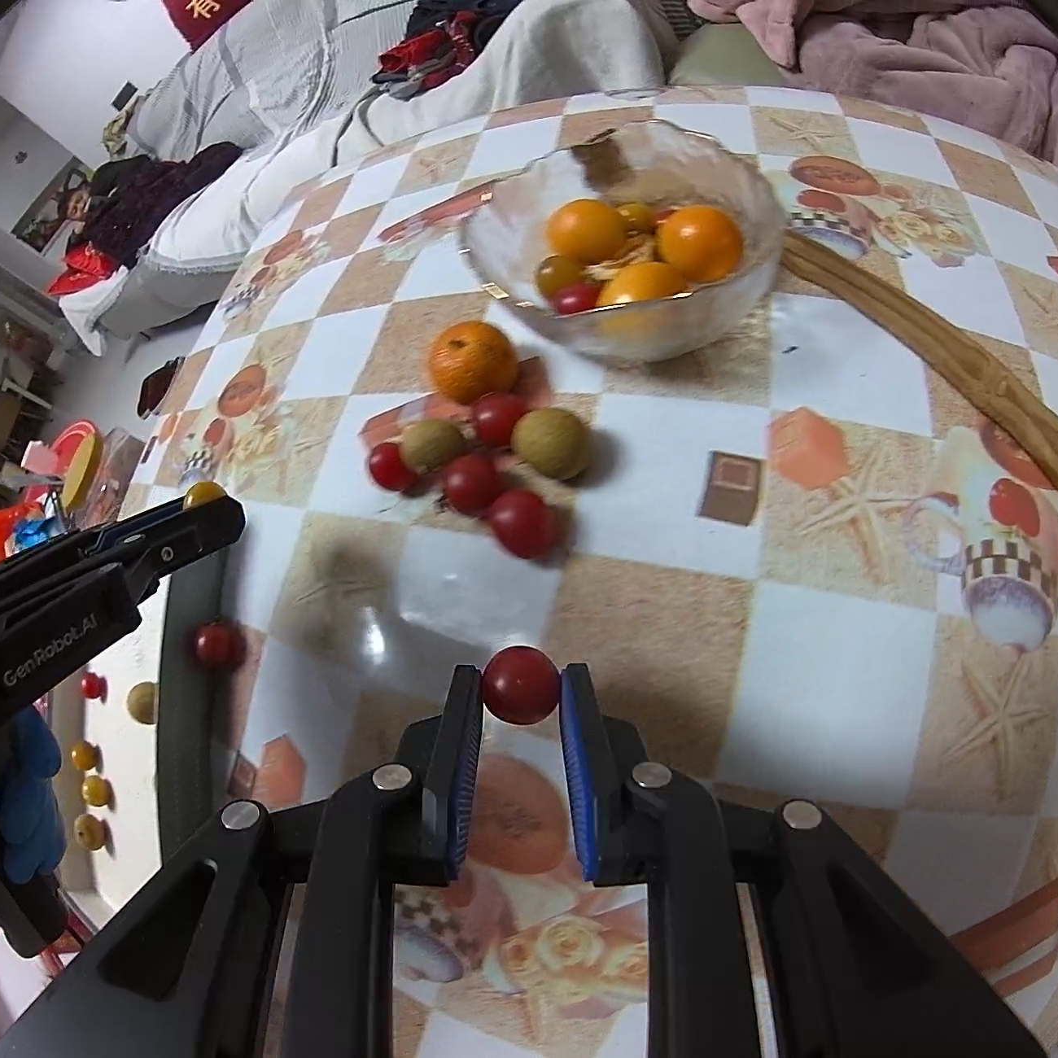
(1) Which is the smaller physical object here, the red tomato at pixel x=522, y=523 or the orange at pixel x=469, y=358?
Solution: The red tomato.
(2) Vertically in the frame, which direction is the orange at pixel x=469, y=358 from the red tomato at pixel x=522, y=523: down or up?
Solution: Up.
